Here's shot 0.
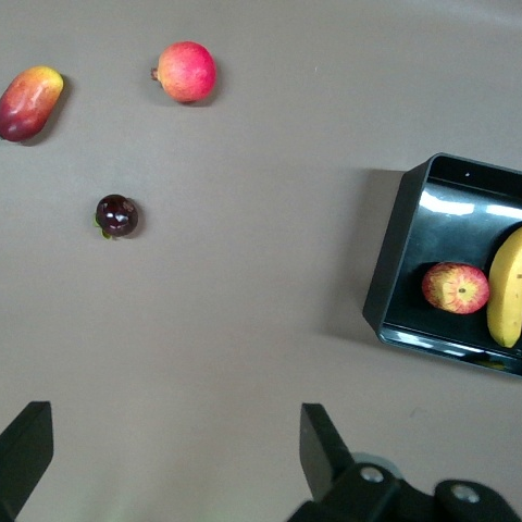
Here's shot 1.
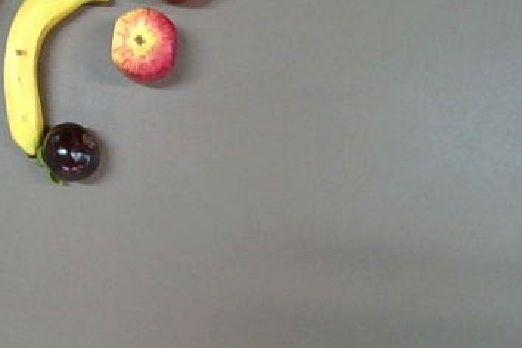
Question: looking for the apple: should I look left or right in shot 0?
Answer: right

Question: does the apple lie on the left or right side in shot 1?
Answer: left

